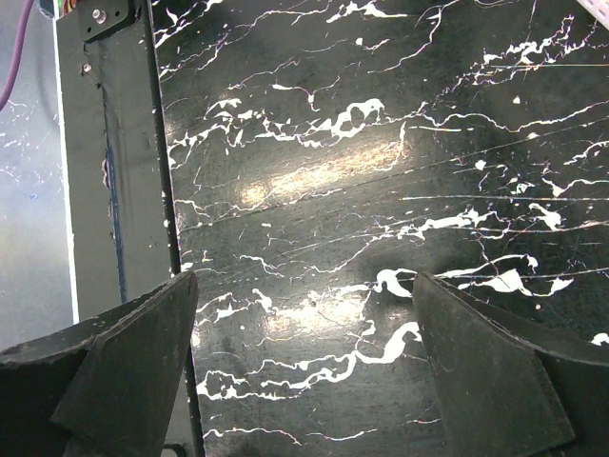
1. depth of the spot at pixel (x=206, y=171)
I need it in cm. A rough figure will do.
About 33 cm.
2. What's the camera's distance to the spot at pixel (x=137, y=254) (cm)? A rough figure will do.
About 35 cm.
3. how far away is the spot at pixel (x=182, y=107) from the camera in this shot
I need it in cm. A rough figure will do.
About 35 cm.
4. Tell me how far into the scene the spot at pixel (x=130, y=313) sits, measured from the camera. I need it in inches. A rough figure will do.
About 4 in.
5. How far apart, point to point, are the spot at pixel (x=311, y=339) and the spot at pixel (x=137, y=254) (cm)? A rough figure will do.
About 19 cm.
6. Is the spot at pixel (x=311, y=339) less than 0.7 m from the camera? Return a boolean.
True
